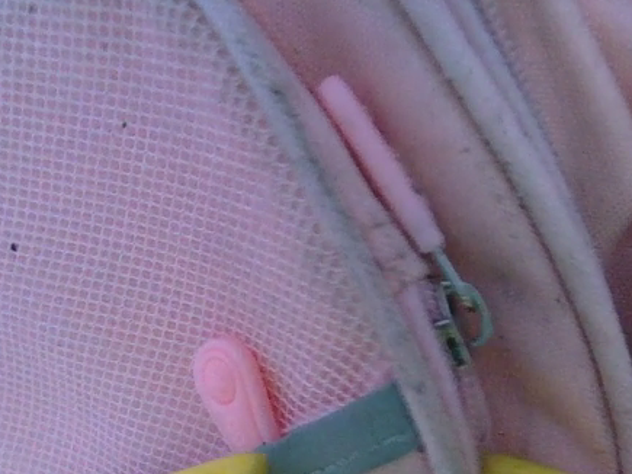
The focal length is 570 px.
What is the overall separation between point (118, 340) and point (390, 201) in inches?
2.09

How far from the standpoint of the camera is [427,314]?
0.079 metres

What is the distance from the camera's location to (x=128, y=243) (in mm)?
95

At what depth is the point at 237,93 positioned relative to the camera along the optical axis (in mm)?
81

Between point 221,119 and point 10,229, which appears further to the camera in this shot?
point 10,229

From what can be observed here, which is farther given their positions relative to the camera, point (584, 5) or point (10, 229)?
point (10, 229)

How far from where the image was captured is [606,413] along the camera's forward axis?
0.245 ft

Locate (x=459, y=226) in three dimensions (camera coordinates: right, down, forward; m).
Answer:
(0.020, -0.001, 0.078)

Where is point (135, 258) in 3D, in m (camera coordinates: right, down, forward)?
(-0.029, 0.004, 0.095)

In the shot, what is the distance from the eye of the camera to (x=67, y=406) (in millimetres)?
107

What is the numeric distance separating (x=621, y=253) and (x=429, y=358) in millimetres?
31

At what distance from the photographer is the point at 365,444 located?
81 mm

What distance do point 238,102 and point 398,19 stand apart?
0.079ft

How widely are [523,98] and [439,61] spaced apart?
0.013 metres

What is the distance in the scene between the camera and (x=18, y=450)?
0.377ft

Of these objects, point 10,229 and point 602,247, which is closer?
point 602,247

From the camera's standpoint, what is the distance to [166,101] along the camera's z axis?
0.087 m

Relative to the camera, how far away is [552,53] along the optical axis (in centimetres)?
7.7

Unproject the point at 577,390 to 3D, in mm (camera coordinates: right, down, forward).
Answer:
(37, 21, 76)

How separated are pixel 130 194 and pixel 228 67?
2.7 cm
